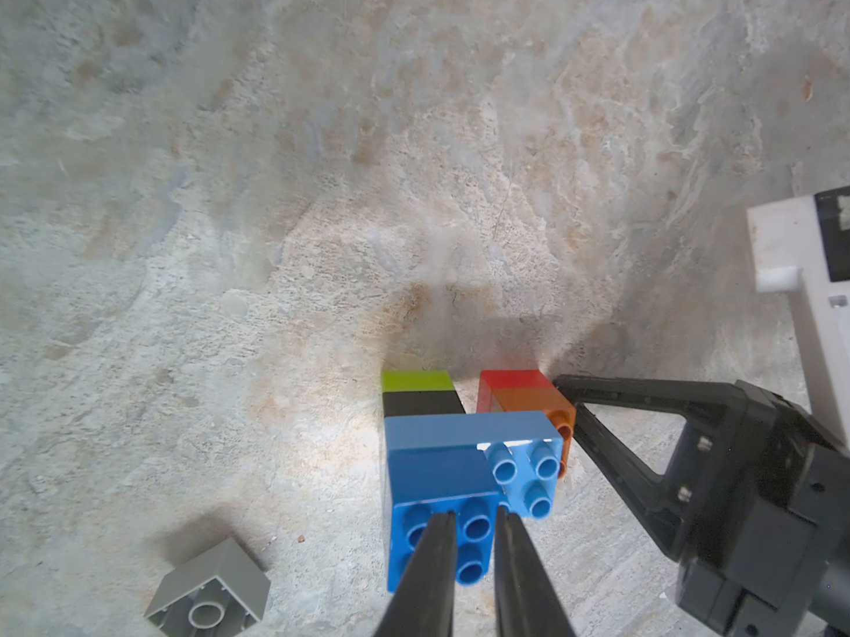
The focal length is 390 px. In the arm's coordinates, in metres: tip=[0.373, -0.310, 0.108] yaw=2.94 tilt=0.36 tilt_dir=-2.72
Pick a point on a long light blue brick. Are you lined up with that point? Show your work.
Long light blue brick: at (467, 429)
Where the gripper would land: (445, 441)
Gap right in the picture ≈ 0.010 m
Gap up in the picture ≈ -0.002 m
Picture right, in the arm's axes = (cos(yaw), sin(yaw)) = (cos(2.94), sin(2.94)) = (-0.980, 0.200)
Picture up, in the arm's axes = (-sin(yaw), cos(yaw)) = (-0.200, -0.980)
Move = gap right * picture right + gap up * picture up = 0.010 * (-0.980, 0.200) + (-0.002) * (-0.200, -0.980) = (-0.009, 0.004) m
Target = tip + move = (0.373, -0.310) + (-0.009, 0.004) = (0.364, -0.306) m
Distance to move = sqrt((-0.009)^2 + 0.004^2) = 0.010 m
Lined up (within 0.02 m)? 0.010 < 0.02, so yes
